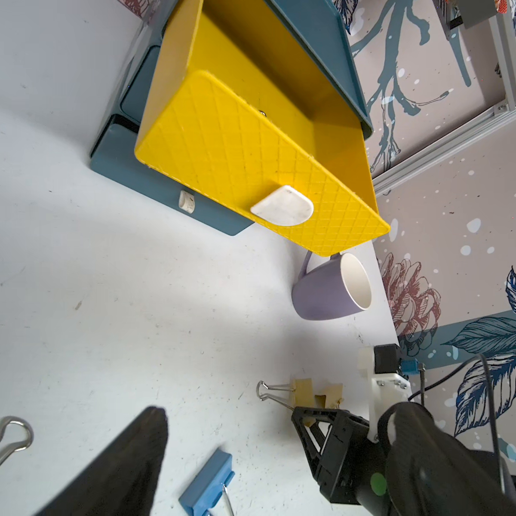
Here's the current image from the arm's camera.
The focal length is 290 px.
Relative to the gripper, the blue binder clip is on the left.
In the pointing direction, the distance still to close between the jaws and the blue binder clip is 2.9 inches.
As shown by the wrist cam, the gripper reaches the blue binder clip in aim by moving down.
